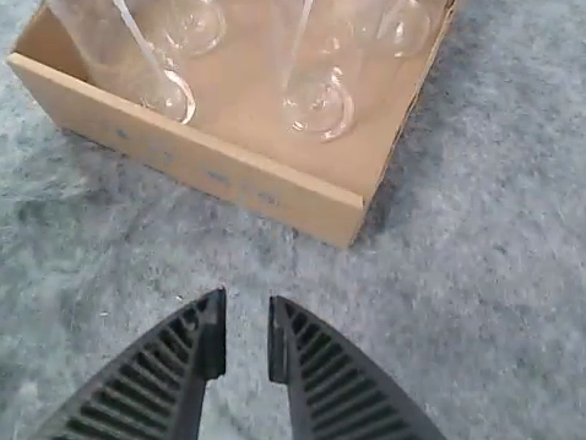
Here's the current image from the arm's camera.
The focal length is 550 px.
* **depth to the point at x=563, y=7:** 306 mm.
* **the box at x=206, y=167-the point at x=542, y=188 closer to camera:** The box at x=206, y=167.
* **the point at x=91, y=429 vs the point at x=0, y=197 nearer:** The point at x=91, y=429.
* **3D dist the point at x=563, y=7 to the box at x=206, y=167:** 222 mm.
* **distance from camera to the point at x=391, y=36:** 295 mm.
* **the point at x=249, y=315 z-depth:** 240 mm.
